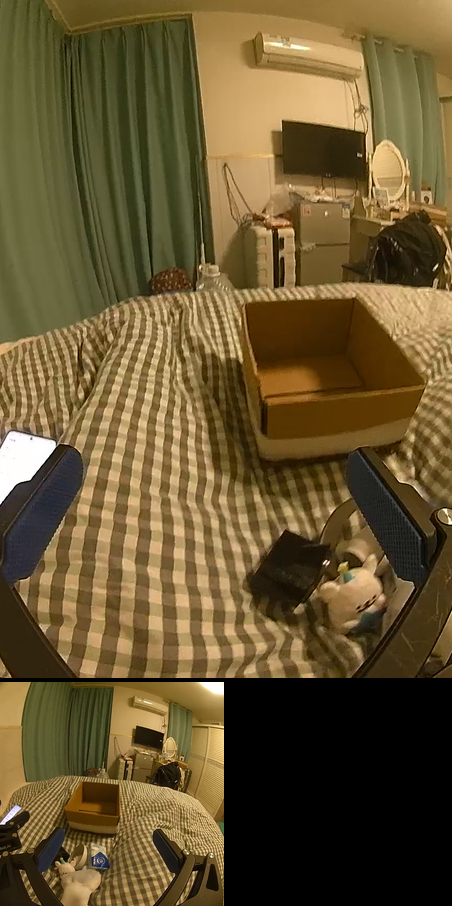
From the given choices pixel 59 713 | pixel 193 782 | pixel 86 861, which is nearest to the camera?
pixel 86 861

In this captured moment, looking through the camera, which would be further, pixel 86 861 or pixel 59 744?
pixel 59 744

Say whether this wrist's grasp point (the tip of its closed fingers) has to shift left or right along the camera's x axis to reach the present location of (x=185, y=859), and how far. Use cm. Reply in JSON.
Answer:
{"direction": "right", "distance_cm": 5.6}

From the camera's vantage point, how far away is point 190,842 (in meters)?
0.329

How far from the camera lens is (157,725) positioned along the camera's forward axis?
2.055 meters

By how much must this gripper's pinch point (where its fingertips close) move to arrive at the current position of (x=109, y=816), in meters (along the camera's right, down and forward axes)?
(-0.006, 0.030, 0.196)

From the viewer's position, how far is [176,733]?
2079 millimetres

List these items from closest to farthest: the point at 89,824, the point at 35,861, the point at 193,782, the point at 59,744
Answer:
1. the point at 35,861
2. the point at 89,824
3. the point at 59,744
4. the point at 193,782

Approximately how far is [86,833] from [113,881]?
24.1 cm

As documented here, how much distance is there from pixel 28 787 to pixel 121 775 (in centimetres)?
179.1

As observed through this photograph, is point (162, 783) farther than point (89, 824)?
Yes

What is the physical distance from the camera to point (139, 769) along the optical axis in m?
2.140

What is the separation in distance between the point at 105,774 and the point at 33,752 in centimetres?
130.4

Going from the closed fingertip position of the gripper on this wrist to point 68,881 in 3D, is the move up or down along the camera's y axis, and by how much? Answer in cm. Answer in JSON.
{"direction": "down", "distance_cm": 12.7}

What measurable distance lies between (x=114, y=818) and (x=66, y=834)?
0.200 m

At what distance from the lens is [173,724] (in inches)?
78.44

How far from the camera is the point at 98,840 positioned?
34.9 centimetres

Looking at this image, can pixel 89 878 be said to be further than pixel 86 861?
No

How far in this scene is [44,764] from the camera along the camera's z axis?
123.3 cm

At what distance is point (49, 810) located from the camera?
14.84 inches

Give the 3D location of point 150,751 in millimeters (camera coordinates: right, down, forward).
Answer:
(950, -1035, 2330)

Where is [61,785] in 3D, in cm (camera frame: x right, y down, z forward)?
(-28.0, -4.9, 54.1)

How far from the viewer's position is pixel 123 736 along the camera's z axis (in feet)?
7.128

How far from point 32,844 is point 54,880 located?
124 mm

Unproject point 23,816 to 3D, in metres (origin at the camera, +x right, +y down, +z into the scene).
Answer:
(-0.136, 0.034, 0.120)

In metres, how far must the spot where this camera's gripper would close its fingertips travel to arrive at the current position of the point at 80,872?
0.146

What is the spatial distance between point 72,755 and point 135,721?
168.3 centimetres
